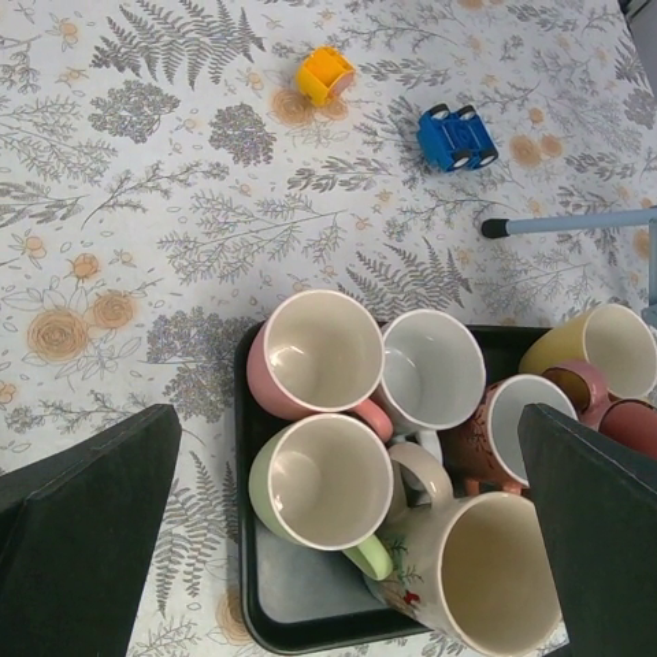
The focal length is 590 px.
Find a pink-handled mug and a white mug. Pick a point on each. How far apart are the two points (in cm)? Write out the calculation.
Pink-handled mug: at (316, 349), depth ≈ 46.4 cm
White mug: at (429, 390), depth ≈ 49.9 cm
Gap across the image ≈ 9.9 cm
Depth gap = 49.9 - 46.4 = 3.5 cm
Straight-line distance = sqrt(gap across the image^2 + depth gap^2) = sqrt(9.9^2 + 3.5^2) = 10.5 cm
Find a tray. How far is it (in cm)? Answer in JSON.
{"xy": [312, 609], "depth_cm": 43.1}
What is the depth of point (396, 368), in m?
0.503
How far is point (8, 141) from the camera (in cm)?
44.1
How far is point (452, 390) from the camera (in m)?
0.466
